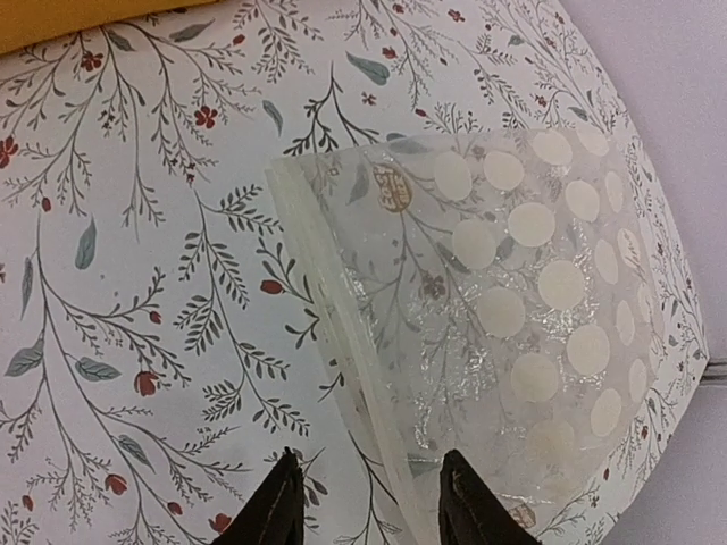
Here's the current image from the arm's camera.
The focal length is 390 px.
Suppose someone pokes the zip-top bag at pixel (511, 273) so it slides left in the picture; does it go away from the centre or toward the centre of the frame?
toward the centre
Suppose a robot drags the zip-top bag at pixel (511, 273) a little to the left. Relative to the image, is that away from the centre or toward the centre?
toward the centre
